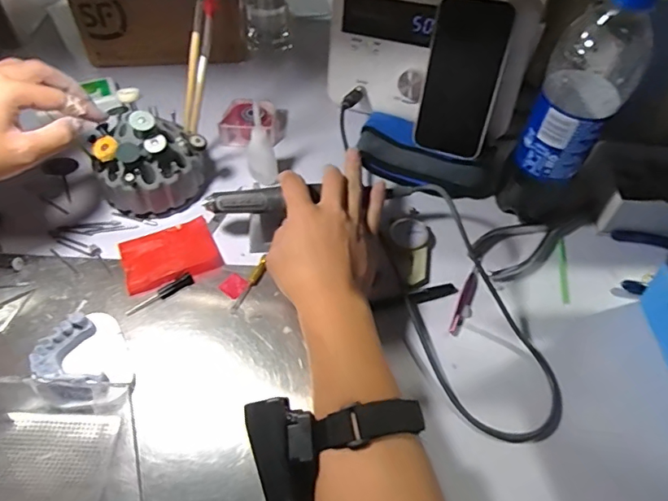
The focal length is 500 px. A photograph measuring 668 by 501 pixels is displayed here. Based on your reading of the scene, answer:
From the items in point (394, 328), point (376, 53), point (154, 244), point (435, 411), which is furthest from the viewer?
point (376, 53)

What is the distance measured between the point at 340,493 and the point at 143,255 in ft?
0.97

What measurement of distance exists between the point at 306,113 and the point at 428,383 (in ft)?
1.21

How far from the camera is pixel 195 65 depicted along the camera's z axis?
17.46 inches

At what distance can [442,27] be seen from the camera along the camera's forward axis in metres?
0.49

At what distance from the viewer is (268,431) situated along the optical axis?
334mm

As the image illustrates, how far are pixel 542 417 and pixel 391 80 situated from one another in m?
0.38

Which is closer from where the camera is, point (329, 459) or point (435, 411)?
point (329, 459)

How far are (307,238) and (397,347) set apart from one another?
0.410 ft

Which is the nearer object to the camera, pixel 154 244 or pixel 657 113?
pixel 154 244

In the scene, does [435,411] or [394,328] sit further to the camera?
[394,328]

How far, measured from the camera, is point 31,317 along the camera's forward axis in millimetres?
444

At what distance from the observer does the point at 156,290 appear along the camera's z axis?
456 millimetres

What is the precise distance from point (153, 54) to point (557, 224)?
1.788ft

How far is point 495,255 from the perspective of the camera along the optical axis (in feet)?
1.62

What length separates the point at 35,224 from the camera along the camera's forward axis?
0.51 metres

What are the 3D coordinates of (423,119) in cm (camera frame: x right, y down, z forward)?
(9.8, -14.3, 55.0)

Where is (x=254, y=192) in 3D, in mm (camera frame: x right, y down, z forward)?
(-75, -54, 470)

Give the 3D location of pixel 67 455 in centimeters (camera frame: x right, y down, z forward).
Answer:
(-19.2, 14.7, 36.1)

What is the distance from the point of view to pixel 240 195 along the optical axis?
1.535 ft

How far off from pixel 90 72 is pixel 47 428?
49.7 centimetres

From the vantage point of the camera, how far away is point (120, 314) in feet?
1.46

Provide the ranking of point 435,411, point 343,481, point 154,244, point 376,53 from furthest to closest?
1. point 376,53
2. point 154,244
3. point 435,411
4. point 343,481
